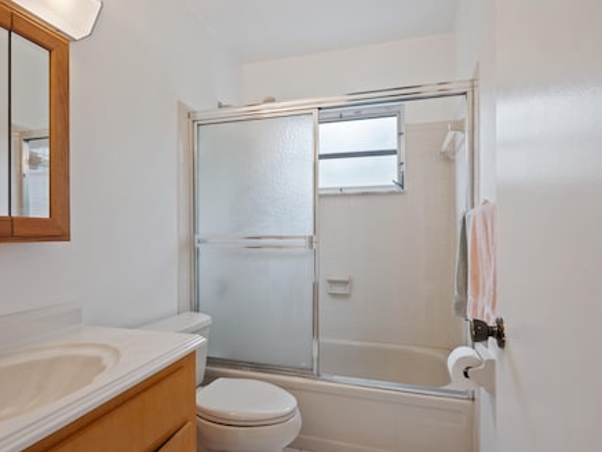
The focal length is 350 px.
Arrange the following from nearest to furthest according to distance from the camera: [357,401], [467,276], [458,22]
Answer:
[467,276], [357,401], [458,22]

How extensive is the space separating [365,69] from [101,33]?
1810 mm

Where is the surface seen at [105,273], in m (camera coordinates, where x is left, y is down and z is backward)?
(0.85, 0.21, -1.50)

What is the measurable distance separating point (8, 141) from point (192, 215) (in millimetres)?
1137

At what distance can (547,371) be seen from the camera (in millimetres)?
595

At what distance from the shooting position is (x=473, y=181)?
5.86ft

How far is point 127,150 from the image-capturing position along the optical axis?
5.41 feet

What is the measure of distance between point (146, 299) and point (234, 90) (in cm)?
178

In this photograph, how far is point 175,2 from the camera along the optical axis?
6.75 feet

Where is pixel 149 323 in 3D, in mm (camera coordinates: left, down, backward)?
(770, 494, -1744)

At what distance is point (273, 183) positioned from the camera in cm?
211

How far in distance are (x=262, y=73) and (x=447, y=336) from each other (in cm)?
245

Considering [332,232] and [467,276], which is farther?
[332,232]

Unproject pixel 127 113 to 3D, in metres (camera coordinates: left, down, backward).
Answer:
(0.82, -0.53, -1.66)

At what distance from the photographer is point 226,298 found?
217 cm

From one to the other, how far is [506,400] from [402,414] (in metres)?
1.07

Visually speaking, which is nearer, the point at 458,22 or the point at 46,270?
the point at 46,270

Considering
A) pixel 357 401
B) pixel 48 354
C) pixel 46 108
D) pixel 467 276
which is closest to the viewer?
pixel 48 354

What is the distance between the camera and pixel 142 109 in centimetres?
176

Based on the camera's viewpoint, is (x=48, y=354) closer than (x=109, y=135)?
Yes

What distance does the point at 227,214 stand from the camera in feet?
7.13

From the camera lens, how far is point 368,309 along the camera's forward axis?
260 cm

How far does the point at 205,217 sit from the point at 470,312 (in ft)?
5.08
